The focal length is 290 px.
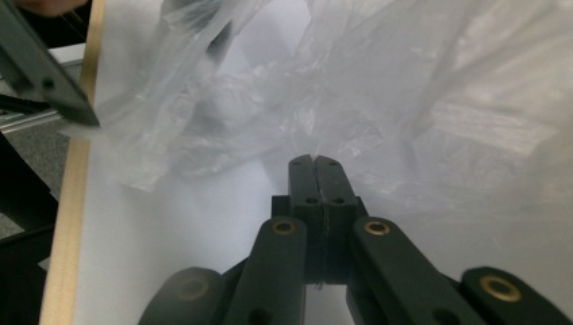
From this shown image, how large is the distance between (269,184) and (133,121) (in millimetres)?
93

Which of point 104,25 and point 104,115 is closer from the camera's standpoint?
point 104,115

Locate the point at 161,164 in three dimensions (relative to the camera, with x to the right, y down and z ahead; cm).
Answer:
(-6.2, 0.1, 14.7)

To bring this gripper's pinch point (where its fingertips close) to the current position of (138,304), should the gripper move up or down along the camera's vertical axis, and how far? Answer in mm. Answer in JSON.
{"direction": "down", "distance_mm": 52}

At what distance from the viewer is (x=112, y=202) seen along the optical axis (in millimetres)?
147

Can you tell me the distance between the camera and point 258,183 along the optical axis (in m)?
0.132

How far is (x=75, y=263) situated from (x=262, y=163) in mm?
97

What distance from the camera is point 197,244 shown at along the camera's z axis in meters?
0.109

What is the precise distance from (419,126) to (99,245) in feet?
0.590

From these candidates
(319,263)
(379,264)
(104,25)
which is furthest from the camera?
(104,25)

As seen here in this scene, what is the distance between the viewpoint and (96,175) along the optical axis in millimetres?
158

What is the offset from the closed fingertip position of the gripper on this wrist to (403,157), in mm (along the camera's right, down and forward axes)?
(56, -9, 49)

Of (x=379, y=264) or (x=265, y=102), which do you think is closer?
(x=379, y=264)

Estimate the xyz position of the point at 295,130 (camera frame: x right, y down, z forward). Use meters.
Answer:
(0.005, -0.016, 0.154)

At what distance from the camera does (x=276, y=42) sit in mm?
203

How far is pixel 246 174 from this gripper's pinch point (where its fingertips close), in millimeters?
37

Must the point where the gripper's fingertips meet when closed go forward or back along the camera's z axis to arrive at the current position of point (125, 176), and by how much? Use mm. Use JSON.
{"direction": "forward", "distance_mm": 34}

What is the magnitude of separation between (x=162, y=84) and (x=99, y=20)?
0.113 m

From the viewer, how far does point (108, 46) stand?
0.216 metres

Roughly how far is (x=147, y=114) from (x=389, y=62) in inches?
5.94

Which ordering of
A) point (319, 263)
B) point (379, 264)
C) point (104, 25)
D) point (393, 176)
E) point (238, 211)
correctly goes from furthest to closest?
1. point (104, 25)
2. point (393, 176)
3. point (238, 211)
4. point (319, 263)
5. point (379, 264)

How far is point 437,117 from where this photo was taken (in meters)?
0.177

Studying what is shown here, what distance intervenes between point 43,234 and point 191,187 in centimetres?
29.4

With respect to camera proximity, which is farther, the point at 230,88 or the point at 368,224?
the point at 230,88

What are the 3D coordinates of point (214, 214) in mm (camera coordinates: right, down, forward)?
(-29, 21, 120)

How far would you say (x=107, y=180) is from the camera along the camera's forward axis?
0.154 metres

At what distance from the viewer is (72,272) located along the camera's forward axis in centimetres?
13.1
